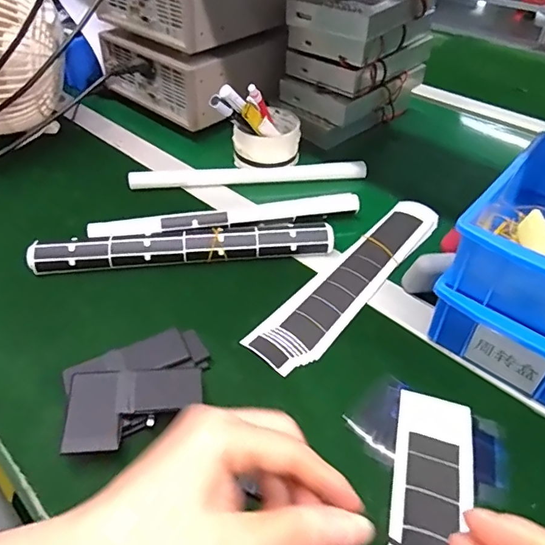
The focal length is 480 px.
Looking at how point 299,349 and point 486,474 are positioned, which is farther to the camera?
point 299,349

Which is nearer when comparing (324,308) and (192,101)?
(324,308)

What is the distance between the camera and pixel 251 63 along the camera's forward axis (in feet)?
2.169

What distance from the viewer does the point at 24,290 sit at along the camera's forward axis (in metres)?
0.456

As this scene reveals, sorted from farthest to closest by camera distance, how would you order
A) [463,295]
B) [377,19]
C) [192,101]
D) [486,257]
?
[192,101], [377,19], [463,295], [486,257]

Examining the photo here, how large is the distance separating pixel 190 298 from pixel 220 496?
0.253 m

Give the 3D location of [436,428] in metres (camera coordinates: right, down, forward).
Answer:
(0.120, 0.113, 0.370)

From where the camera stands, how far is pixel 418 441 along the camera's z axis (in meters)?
0.363

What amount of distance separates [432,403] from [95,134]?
57.7 cm

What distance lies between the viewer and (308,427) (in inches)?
14.67

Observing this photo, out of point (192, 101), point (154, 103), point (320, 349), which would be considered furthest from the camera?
point (154, 103)

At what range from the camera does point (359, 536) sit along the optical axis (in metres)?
0.205

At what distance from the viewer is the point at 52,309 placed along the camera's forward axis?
17.40 inches

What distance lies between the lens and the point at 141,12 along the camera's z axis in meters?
0.620

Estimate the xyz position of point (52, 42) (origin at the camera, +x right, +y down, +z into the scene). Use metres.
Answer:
(-0.284, -0.296, 0.584)

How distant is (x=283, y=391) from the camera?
393 millimetres

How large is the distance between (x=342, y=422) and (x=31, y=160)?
1.744 ft

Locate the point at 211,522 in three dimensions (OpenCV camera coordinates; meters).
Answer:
(-0.026, 0.104, 0.211)

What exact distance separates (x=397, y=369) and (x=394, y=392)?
0.023 m

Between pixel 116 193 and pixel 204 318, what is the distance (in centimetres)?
24.2

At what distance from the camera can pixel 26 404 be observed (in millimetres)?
375

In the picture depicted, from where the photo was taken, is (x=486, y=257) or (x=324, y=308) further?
(x=324, y=308)

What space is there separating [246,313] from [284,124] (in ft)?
1.014
